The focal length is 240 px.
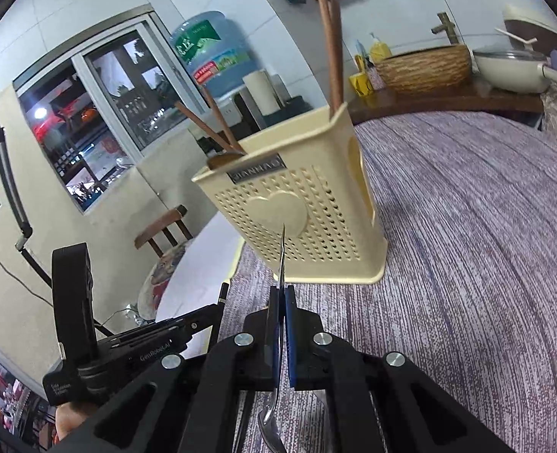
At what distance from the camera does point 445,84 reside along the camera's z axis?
1.552 feet

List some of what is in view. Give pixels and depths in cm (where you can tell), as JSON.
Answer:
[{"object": "woven basket", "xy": [424, 68], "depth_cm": 46.4}, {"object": "pan", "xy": [516, 68]}, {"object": "metal spoon", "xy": [276, 433]}]

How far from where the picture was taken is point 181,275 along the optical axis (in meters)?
0.406

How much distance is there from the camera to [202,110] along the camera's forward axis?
1002mm

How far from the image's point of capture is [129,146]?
2.635ft

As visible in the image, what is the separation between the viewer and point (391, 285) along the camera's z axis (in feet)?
0.633

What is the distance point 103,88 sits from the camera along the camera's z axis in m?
0.678

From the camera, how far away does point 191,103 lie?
0.964 meters

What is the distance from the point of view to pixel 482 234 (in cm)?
16.8

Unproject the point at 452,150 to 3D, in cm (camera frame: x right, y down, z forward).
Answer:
(28.1, -12.5, 28.8)

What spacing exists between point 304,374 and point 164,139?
106.7cm

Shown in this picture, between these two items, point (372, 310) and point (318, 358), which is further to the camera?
point (372, 310)

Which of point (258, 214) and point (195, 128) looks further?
point (195, 128)

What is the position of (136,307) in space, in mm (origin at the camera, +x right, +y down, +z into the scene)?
(-599, 337, 812)

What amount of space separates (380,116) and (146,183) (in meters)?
0.919

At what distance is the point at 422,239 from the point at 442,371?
13.9 cm

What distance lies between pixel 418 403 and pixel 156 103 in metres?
1.231
